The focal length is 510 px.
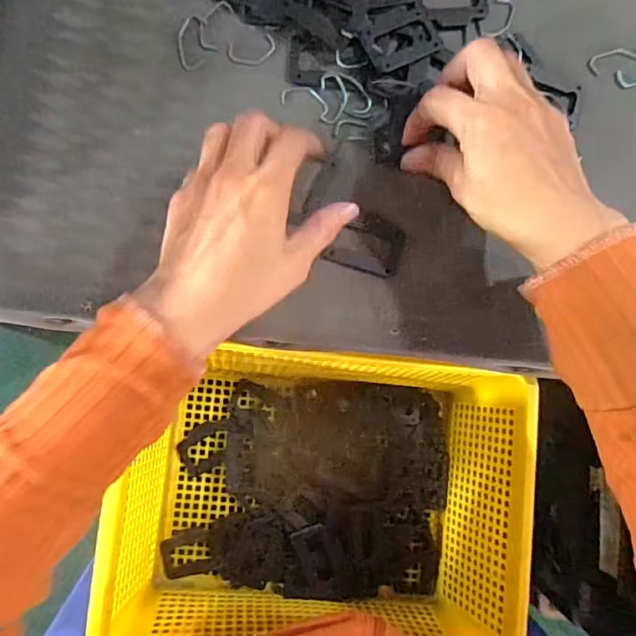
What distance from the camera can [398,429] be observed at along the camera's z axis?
464mm

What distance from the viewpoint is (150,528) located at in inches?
17.05

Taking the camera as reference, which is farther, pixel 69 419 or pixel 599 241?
pixel 599 241

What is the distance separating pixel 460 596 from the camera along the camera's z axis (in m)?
0.434

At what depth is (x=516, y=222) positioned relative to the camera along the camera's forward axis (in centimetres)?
28.6

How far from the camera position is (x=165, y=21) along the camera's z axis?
343mm

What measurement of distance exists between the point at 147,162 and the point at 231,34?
4.03 inches

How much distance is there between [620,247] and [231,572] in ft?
1.228

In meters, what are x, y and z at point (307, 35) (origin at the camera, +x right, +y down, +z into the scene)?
(-0.008, -0.187, 0.348)

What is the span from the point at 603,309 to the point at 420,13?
0.232 m

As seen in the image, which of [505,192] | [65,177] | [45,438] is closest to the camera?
[45,438]

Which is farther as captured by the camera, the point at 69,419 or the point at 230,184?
the point at 230,184

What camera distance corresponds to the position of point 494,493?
0.410m

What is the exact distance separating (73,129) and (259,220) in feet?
0.536

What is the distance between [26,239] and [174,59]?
0.152m

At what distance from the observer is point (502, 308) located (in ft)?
1.133

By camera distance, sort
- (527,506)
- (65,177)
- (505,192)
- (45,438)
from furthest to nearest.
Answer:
(527,506) → (65,177) → (505,192) → (45,438)

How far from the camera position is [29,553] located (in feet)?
0.787

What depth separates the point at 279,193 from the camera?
0.272m

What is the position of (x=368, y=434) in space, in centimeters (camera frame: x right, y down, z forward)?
(4.6, 10.5, 46.0)

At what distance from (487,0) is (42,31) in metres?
0.300

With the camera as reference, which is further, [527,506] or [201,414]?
[201,414]

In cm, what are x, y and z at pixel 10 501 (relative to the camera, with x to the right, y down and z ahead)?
(-13.9, 8.3, 22.4)
